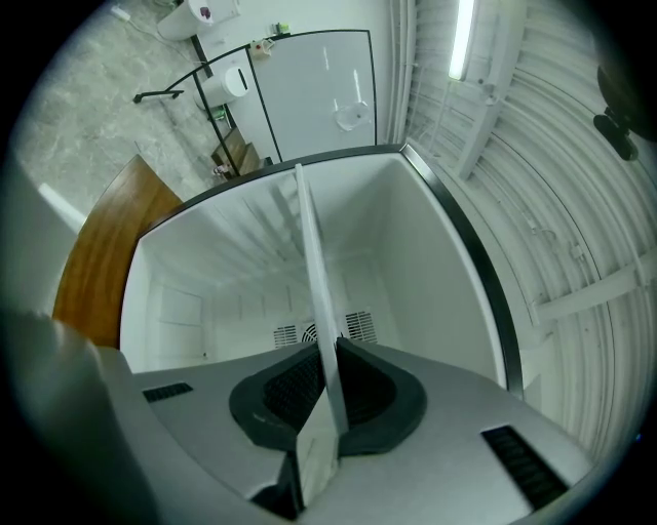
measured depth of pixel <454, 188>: 55.6 inches
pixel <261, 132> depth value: 71.9 inches
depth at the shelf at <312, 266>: 4.3 inches
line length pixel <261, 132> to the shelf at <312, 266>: 109.6 inches
